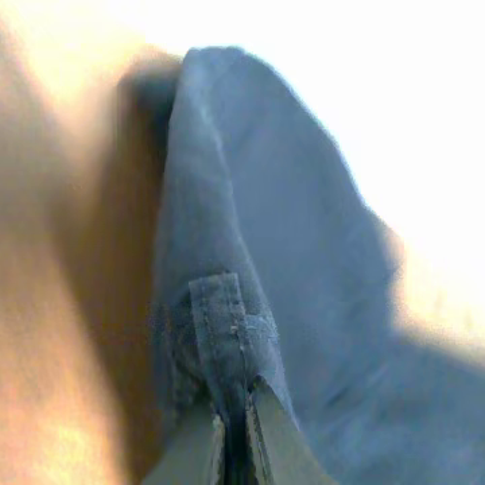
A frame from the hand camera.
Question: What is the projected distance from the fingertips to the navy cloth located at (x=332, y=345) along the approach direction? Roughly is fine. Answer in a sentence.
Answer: Along the tool axis, the navy cloth located at (x=332, y=345) sits beyond the tool tip by 25 centimeters.

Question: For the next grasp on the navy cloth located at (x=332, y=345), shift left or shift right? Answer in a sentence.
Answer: With respect to the fingers, the navy cloth located at (x=332, y=345) is located on the right.

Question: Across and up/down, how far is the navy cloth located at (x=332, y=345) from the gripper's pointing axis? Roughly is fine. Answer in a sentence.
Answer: Move the gripper 9 centimeters to the right and 19 centimeters down.

